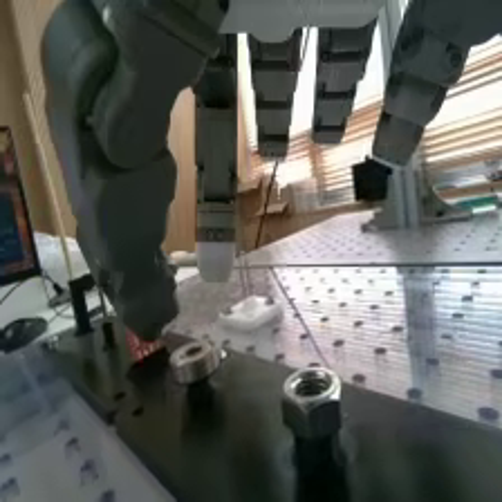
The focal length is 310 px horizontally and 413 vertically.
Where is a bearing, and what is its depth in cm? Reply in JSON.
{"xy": [193, 361], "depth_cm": 14.0}
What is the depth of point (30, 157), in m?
2.207
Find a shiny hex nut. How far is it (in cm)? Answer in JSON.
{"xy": [312, 400], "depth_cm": 9.2}
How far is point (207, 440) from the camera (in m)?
0.119
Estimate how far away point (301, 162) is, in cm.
316.1
